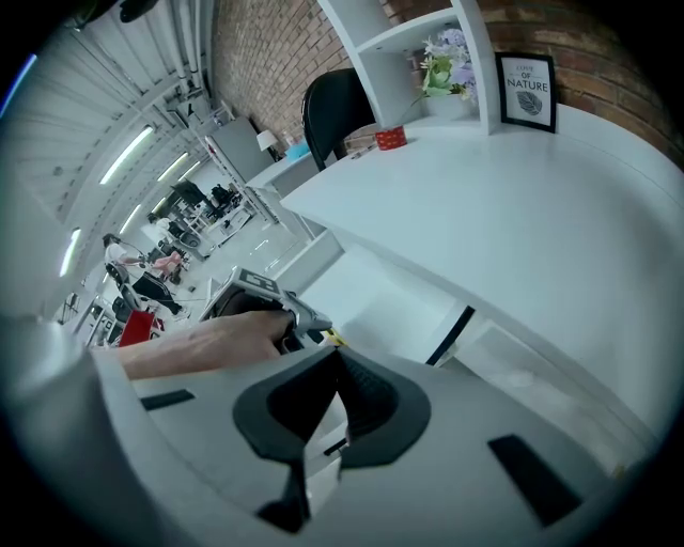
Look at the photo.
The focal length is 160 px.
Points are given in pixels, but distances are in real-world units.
Straight-line distance, pixel column 235, row 339 to pixel column 273, row 354: 4 cm.
As the crow flies, pixel column 453, row 158 to pixel column 473, row 269 is 20 cm.
From the lens, pixel column 216, row 238 is about 296 cm away.
The z-distance from the camera to pixel column 235, row 339 is 11 cm.
The camera is separated from pixel column 473, row 269 by 9 cm.
Between pixel column 229, row 306 and pixel column 453, row 158, the one that lies farther from the camera is pixel column 453, row 158.
The camera sees pixel column 306, row 323 at a depth of 18 cm.
